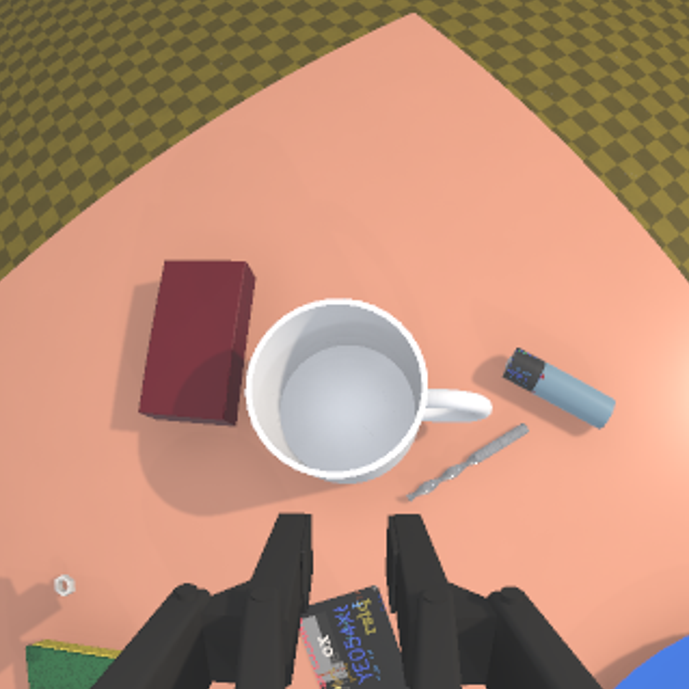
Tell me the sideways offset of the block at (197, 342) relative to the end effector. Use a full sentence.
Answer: The off-center distance of the block at (197, 342) from the gripper centerline is 0.092 metres to the left.
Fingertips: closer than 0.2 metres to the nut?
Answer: no
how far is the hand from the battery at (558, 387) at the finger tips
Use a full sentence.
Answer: The gap between the jaw tips and the battery at (558, 387) is about 0.214 metres.
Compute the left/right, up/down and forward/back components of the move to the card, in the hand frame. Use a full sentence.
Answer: The end effector reaches the card with its fingertips after moving 0.003 metres to the right, 0.153 metres down and 0.136 metres forward.
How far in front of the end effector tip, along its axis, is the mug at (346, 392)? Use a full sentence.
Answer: Depth-wise, along the approach, the mug at (346, 392) lies in front of the fingers by 0.199 metres.
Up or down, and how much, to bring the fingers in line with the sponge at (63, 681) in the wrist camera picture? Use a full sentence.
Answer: To bring the jaws onto the sponge at (63, 681) vertically in the wrist view, the gripper should travel 0.173 metres down.
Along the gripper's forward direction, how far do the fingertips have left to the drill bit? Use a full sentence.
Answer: The along-axis distance from the fingertips to the drill bit works out to 0.175 metres.
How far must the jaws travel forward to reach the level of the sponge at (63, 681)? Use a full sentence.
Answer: The fingertips would draw even with the sponge at (63, 681) after a forward move of 0.113 metres.
